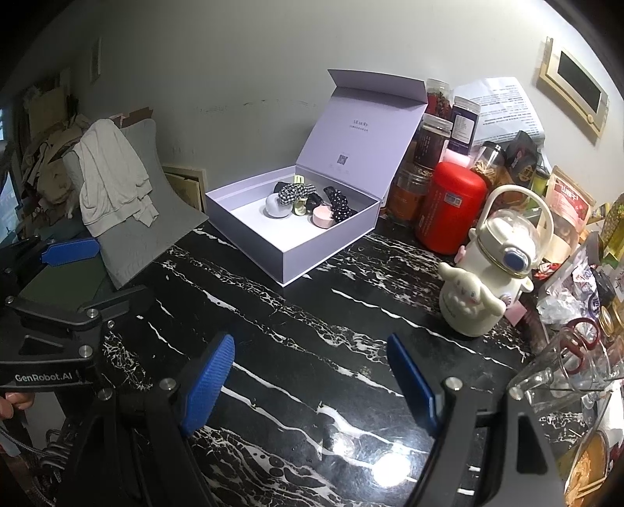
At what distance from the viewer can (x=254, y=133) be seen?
68.6cm

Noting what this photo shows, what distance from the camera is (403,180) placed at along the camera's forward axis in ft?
1.356

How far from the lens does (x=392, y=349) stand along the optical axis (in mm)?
108

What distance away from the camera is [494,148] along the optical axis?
0.312 m

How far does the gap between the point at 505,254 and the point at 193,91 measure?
3.456 feet

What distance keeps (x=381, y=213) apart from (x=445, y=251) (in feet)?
0.515

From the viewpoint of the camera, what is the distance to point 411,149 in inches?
15.48

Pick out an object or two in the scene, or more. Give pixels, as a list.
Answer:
- cream water bottle [488,280]

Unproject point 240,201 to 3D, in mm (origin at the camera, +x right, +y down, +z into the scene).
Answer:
(-139, -137, 457)

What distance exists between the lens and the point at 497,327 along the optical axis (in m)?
0.282

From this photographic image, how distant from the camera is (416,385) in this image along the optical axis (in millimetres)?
78

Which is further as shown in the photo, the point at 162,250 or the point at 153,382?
the point at 162,250

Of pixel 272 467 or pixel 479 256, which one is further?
pixel 479 256

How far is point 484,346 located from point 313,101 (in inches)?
26.86

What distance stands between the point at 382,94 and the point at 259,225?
374 mm

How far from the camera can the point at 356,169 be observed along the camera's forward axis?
42.4 cm

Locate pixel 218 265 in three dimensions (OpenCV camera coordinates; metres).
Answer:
(-0.138, -0.007, 0.344)

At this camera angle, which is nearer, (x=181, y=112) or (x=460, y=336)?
(x=460, y=336)
